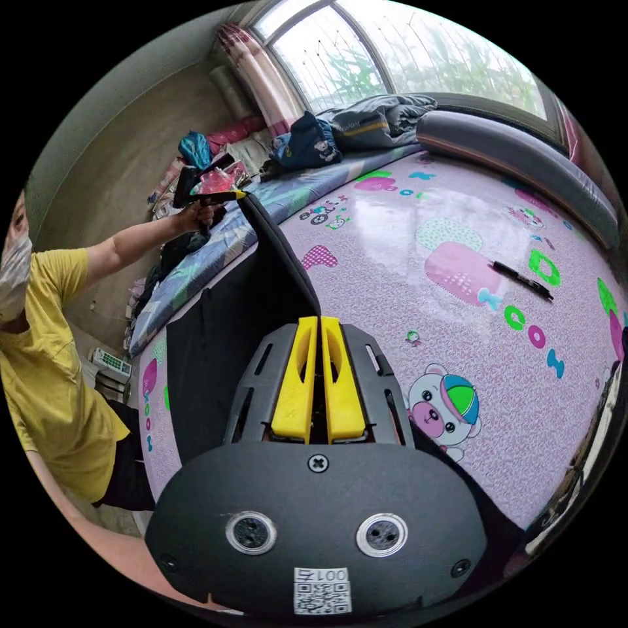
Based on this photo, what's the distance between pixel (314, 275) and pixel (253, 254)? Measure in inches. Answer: Somewhere around 10.6 in.
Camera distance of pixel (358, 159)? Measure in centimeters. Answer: Looks like 60.0 cm.
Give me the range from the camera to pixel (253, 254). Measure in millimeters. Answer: The camera is 541 mm from pixel (253, 254).
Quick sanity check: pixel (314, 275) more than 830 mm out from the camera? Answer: no
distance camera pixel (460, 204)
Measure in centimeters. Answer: The camera is 34.4 cm from pixel (460, 204).
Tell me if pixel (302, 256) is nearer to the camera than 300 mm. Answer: no
